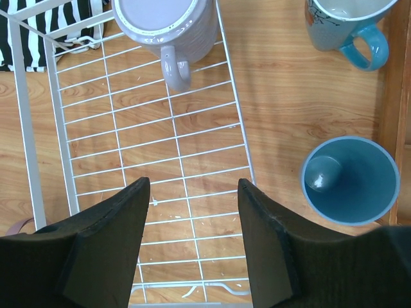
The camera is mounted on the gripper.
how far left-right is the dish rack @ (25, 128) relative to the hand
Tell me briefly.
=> 8 inches to the left, approximately.
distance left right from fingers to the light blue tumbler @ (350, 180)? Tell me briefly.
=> I'd say 7 inches to the right.
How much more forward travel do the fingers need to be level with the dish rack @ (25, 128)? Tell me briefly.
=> Around 5 inches forward.
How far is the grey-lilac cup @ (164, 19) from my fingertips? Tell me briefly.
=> It's 7 inches.
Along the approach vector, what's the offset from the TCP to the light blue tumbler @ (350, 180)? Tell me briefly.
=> Close to 3 inches.
